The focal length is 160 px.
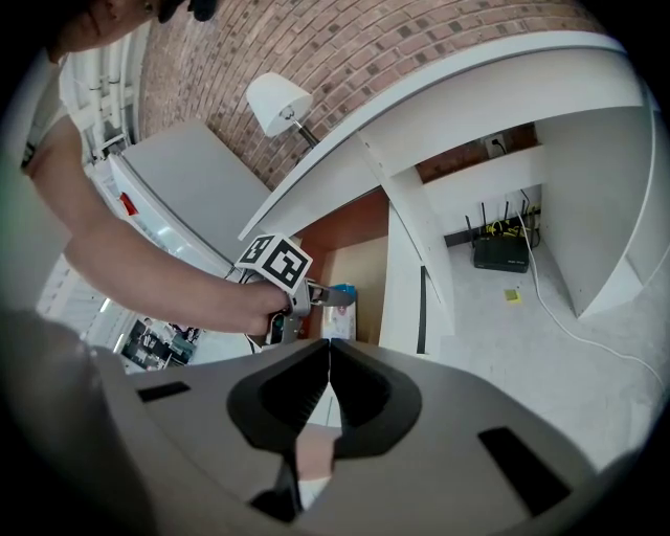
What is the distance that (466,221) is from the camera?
23.41 inches

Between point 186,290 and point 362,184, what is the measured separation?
265 mm

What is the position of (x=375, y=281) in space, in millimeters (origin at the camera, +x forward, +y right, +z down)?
(338, 93, 36)

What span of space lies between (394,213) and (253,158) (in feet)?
3.22

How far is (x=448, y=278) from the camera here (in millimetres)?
543

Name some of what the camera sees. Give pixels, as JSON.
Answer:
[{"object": "brick wall", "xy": [347, 41]}, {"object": "black router", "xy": [503, 251]}, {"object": "white lamp", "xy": [277, 102]}]

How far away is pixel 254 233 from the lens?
766 mm

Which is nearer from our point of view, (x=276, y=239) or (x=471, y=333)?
(x=276, y=239)

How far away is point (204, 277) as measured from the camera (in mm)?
154

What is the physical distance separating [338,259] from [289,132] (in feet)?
2.32

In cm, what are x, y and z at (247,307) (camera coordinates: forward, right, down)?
(17.6, -10.4, 5.2)

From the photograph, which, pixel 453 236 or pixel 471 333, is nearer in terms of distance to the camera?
pixel 471 333

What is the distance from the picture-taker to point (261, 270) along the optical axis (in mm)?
173

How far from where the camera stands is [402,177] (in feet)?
0.92

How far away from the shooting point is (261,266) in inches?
6.83

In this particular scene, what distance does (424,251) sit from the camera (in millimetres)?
284

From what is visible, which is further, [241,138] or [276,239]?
[241,138]

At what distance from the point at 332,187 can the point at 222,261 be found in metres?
0.63
